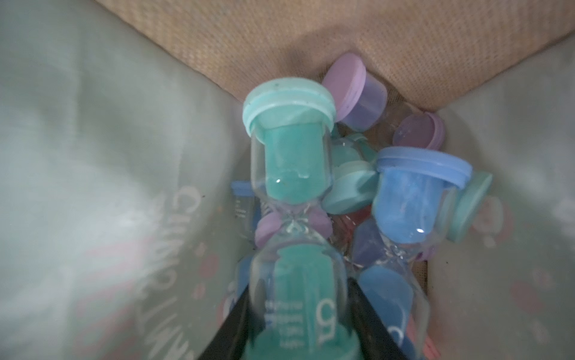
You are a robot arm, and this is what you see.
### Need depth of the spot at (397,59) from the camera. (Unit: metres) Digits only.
0.115

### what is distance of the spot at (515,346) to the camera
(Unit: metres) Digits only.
0.111

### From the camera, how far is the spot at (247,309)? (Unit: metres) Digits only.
0.075

